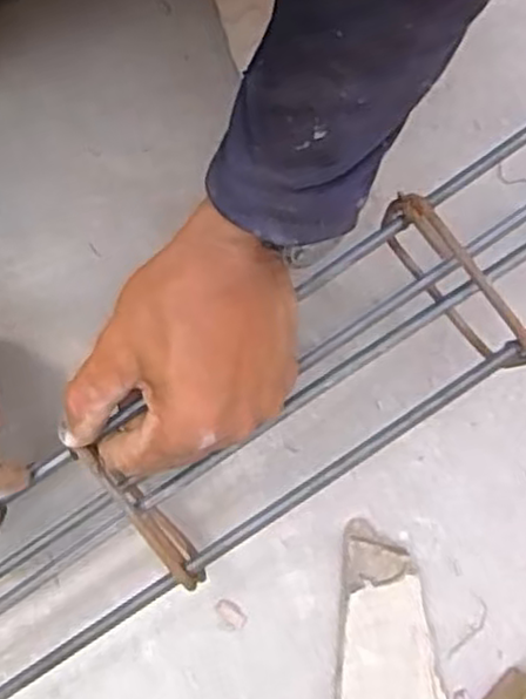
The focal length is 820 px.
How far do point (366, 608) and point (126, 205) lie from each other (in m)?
0.286

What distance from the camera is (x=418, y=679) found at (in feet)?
1.629

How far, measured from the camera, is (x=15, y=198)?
1.725 ft

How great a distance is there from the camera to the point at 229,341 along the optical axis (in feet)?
1.182

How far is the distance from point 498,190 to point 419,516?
0.221 m

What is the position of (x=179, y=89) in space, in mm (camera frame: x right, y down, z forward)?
(-58, -180, 541)

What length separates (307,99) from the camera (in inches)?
12.08

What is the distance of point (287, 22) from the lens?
30.7 cm

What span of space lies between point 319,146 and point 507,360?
16.0 centimetres

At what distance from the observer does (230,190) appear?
0.330 m

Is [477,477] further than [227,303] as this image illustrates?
Yes

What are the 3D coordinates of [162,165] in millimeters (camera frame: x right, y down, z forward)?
(-69, -125, 538)

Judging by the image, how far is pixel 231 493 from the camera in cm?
51.5

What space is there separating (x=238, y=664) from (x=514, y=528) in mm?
184

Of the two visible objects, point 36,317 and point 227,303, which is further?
point 36,317

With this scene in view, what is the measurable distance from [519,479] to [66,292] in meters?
0.307

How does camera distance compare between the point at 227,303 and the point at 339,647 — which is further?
the point at 339,647

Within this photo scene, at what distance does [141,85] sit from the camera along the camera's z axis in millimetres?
540

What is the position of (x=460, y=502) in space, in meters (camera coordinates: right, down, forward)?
(0.118, 0.090, 0.530)

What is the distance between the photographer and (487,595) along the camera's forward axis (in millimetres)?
524

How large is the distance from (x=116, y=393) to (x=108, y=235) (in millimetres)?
185
